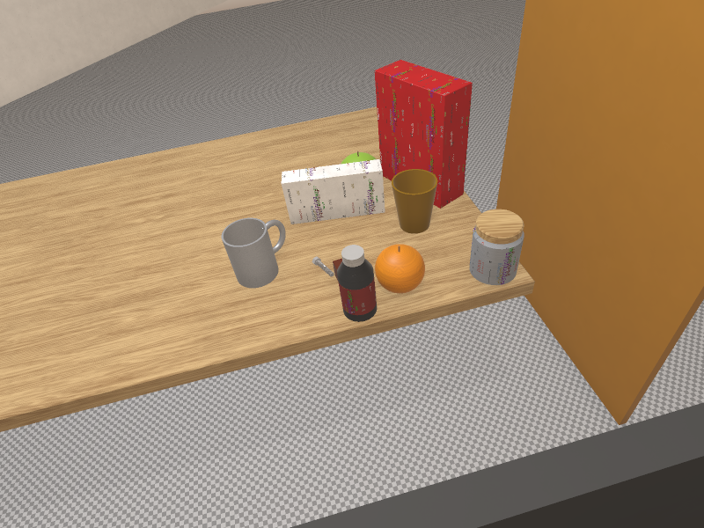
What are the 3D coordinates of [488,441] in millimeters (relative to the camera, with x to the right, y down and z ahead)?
(341, 442, 1151)

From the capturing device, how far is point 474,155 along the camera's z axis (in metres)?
2.119

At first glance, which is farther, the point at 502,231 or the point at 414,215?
the point at 414,215

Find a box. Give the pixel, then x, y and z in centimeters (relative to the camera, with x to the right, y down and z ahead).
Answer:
(423,125), at (12.0, -23.2, 77.2)

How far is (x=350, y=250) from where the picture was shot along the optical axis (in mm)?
616

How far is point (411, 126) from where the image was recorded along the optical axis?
2.616ft

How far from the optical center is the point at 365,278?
0.620 meters

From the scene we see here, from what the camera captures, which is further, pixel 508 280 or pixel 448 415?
pixel 448 415

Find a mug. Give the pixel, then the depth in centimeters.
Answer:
(255, 255), 70.2 centimeters

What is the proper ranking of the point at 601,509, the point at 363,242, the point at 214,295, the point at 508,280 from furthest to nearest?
1. the point at 363,242
2. the point at 214,295
3. the point at 508,280
4. the point at 601,509

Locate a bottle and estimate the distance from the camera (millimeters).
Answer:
(356,284), 619 millimeters

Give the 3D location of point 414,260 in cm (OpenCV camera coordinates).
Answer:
(9.1, -0.6, 66.5)

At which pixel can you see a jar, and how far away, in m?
[496, 246], 0.642 m

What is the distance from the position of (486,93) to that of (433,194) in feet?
6.862

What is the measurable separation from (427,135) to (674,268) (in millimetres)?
532

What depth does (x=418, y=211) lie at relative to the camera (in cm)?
76.3

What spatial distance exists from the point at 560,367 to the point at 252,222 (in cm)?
98.3

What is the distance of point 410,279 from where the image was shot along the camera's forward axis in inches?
26.08

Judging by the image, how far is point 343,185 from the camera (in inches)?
31.78

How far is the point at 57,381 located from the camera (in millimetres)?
648

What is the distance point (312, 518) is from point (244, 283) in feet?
2.112
